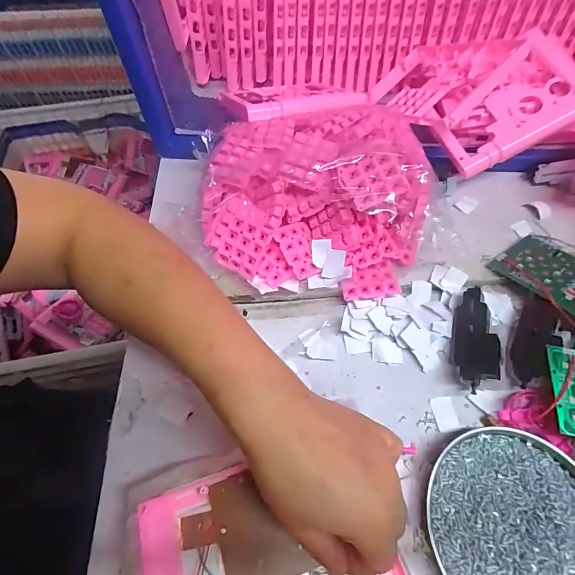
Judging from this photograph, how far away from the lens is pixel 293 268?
0.35 metres

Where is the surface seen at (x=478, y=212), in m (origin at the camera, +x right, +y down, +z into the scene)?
(0.240, -0.094, 0.437)

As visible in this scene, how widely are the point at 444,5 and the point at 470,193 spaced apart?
9.71 inches

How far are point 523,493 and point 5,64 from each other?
222.2 centimetres

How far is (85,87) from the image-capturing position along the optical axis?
159.5 cm

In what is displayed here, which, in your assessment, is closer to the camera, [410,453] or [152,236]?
[152,236]

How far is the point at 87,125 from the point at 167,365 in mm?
1018

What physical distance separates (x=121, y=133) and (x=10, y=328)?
0.64m

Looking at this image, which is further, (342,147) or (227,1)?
(227,1)

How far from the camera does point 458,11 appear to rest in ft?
1.48

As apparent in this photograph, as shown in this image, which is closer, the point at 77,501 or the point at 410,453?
the point at 410,453

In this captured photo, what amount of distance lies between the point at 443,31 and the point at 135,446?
2.048 feet

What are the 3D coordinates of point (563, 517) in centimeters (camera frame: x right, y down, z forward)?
(20.1, 16.8, 26.2)

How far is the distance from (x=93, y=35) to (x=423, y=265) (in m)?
1.73

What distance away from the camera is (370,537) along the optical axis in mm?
195

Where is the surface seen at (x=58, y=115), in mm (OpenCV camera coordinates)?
(-680, -510, 1009)

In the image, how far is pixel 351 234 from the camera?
34.9 centimetres

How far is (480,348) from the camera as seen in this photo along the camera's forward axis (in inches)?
12.87

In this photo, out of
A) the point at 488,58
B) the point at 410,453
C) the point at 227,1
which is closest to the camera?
the point at 410,453

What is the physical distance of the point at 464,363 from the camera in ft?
1.09

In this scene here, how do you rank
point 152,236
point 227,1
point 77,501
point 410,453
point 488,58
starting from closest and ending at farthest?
1. point 152,236
2. point 410,453
3. point 77,501
4. point 488,58
5. point 227,1

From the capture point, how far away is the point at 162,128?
0.45 metres

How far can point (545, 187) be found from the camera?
449 millimetres
